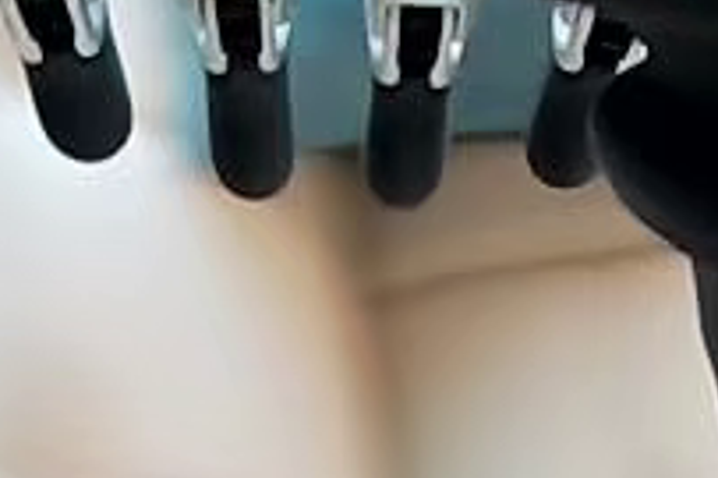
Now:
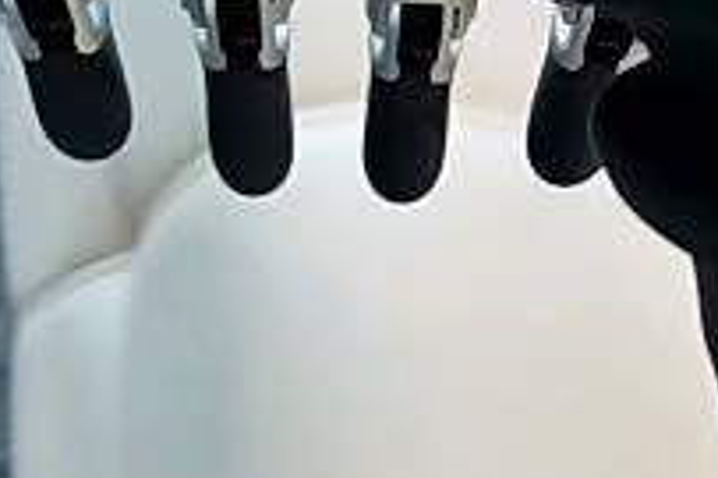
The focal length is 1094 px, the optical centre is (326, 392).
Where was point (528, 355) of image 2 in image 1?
out of view
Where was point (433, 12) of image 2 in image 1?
on the gripper
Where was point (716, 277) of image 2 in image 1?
on the gripper
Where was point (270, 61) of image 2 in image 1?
on the gripper
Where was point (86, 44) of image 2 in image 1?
on the gripper
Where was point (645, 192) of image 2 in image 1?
on the gripper
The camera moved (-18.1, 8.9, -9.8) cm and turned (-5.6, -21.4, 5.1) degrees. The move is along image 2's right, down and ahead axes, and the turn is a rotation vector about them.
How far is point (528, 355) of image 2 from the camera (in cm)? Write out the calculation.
Match in image 1: out of view, so can't triangulate
Depth by eye ≈ 36.7 cm
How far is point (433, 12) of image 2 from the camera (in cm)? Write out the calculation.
Match in image 1: it moves with the camera, so can't triangulate
Depth by eye ≈ 15.9 cm
